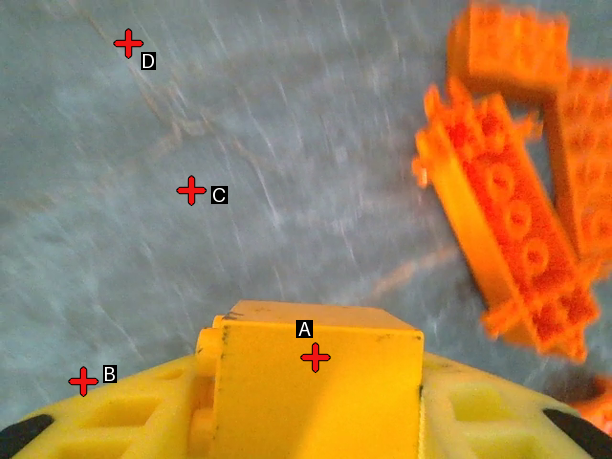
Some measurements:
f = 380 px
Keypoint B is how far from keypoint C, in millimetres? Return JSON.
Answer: {"result_mm": 79}
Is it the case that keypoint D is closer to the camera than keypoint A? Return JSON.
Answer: {"result": false}
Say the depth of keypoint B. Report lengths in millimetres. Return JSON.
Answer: {"result_mm": 132}
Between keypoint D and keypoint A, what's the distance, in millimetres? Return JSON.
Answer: {"result_mm": 149}
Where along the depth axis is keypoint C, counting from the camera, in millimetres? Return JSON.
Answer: {"result_mm": 148}
